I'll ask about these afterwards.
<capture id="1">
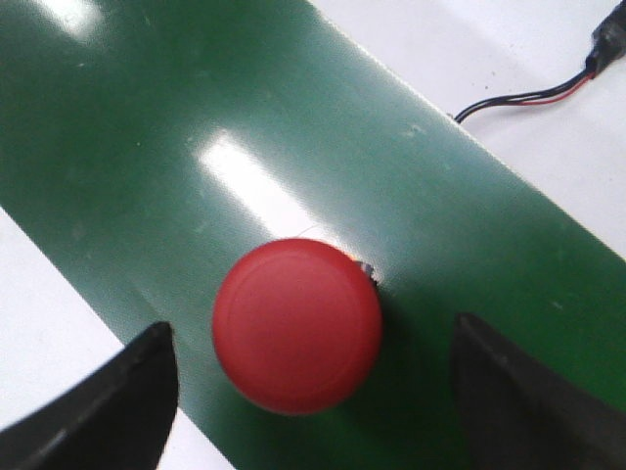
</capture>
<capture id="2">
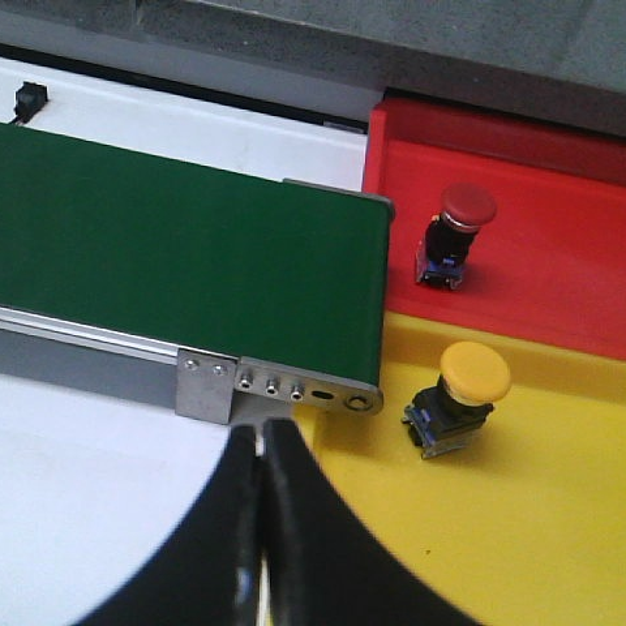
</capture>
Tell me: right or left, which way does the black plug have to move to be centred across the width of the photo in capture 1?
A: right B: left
B: left
